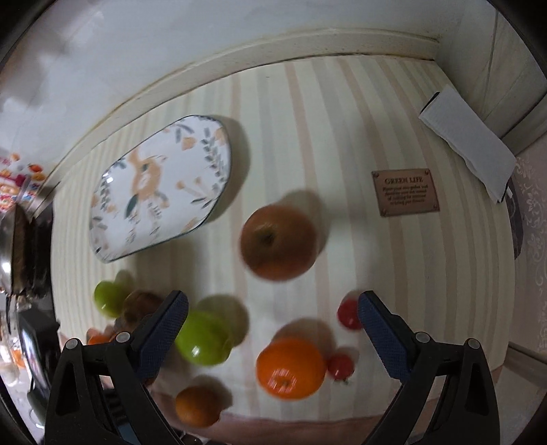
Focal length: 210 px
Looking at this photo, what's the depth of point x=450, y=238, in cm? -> About 16.3 cm.
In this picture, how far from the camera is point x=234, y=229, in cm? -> About 22.0 cm.
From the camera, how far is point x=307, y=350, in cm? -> About 15.6 cm.
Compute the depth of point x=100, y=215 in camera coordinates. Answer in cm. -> About 26.4 cm.
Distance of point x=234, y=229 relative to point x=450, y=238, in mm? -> About 234 mm.
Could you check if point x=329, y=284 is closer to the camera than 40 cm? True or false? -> True.
